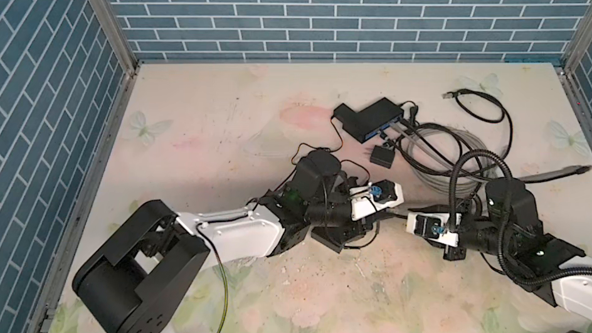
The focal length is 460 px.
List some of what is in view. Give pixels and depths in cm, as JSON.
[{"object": "small black power adapter", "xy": [382, 155], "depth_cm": 103.7}]
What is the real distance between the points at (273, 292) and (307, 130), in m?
0.377
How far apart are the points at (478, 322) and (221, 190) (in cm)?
58.1
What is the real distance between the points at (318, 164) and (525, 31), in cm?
78.6
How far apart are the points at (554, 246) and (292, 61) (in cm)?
83.0
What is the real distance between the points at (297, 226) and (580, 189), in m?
0.679
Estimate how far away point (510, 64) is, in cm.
127.2
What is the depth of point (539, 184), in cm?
99.3
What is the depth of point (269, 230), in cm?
62.8
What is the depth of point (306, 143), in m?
1.073
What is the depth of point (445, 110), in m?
1.146
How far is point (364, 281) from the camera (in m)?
0.874
